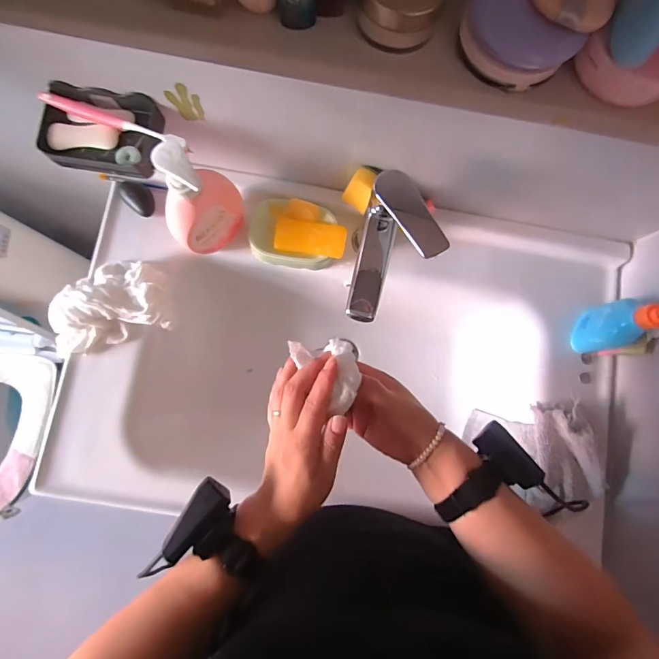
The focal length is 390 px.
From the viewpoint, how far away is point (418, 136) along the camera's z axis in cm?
51.3

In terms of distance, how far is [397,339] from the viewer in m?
0.728

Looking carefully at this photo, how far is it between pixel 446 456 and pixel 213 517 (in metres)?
0.228

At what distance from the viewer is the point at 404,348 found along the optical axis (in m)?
0.727

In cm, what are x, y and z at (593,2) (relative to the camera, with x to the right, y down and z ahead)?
(15.3, -19.0, 22.5)

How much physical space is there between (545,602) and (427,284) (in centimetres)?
48.0

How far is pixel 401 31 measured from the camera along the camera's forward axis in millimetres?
250

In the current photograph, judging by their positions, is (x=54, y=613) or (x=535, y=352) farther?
(x=54, y=613)

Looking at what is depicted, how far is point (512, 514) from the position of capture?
36.5 centimetres

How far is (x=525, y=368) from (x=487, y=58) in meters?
0.494

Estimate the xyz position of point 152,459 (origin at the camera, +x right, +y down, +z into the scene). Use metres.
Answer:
(-0.257, 0.189, 0.566)

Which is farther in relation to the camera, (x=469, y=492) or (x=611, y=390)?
(x=611, y=390)

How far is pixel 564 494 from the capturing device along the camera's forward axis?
552 mm

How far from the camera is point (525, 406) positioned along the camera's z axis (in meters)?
0.625

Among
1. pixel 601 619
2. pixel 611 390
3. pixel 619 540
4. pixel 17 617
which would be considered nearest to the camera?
pixel 601 619

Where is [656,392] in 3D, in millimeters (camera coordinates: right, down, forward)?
(449, 86, 533)

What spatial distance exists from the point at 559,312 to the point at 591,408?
15.2 cm

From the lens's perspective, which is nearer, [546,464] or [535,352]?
[546,464]

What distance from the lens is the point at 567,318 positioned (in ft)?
2.023

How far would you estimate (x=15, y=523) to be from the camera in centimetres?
142.6

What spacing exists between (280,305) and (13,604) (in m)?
1.718

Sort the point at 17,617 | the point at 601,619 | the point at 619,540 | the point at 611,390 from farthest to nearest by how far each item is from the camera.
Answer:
the point at 17,617 > the point at 611,390 > the point at 619,540 > the point at 601,619

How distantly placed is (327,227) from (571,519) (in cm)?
54.6
